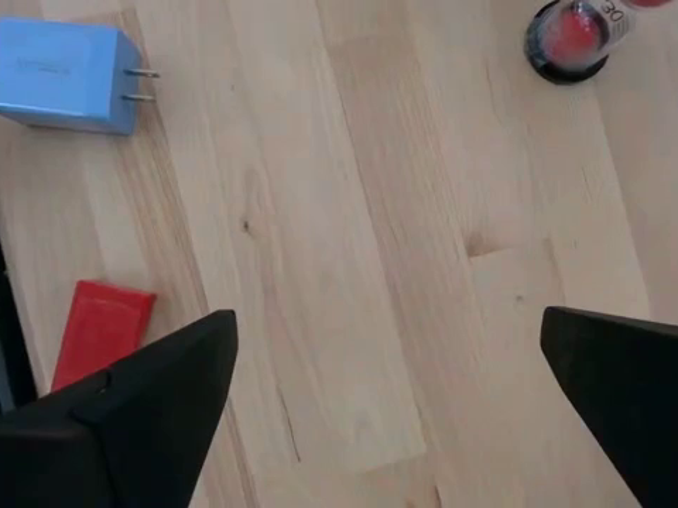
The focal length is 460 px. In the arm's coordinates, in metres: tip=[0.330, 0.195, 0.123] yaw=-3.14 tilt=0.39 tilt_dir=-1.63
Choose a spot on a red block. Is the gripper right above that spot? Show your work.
Red block: pixel (100, 328)
Spot straight below the gripper: (366, 295)
Offset right in the picture ≈ -0.130 m
Offset up in the picture ≈ -0.015 m
Picture right, in the arm's axes = (cos(yaw), sin(yaw)) = (cos(-3.14), sin(-3.14)) = (-1.000, -0.002)
Picture up, in the arm's axes = (-sin(yaw), cos(yaw)) = (0.002, -1.000)
Move = offset right × picture right + offset up × picture up = -0.130 × (-1.000, -0.002) + (-0.015) × (0.002, -1.000) = (0.130, 0.015) m
Goal = tip + move = (0.330, 0.195) + (0.130, 0.015) = (0.460, 0.210) m
Distance to move = √(0.130² + 0.015²) = 0.131 m
Lined up (within 0.02 m)? 0.131 ≥ 0.02, so no
